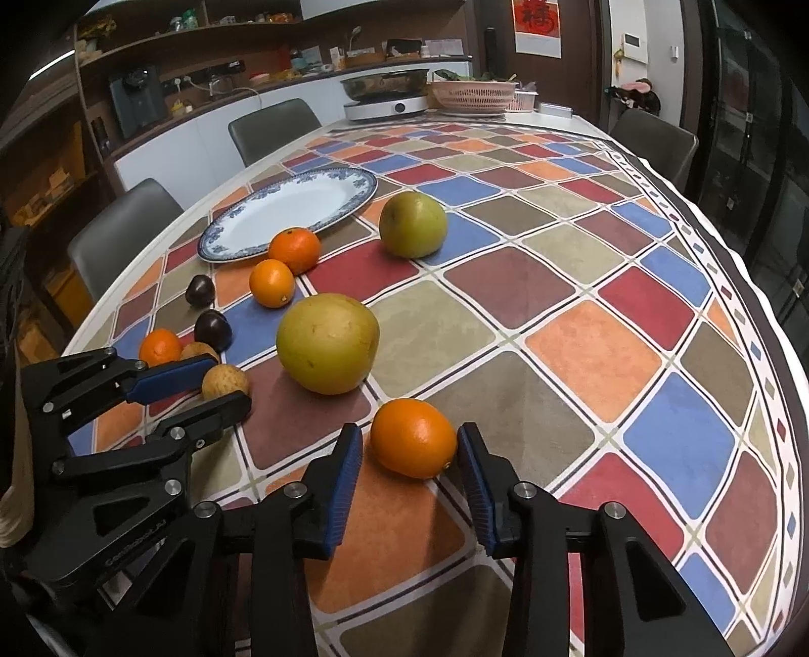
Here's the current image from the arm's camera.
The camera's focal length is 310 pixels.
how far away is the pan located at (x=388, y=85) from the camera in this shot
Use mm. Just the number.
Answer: 596
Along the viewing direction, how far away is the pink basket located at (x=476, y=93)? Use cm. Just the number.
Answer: 55.1
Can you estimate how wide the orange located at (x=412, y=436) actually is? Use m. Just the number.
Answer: 0.034
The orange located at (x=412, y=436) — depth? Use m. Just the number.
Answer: 0.109
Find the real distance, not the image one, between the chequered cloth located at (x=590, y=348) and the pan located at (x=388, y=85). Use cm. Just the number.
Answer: 82.9
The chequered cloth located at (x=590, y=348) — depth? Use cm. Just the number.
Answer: 15.5
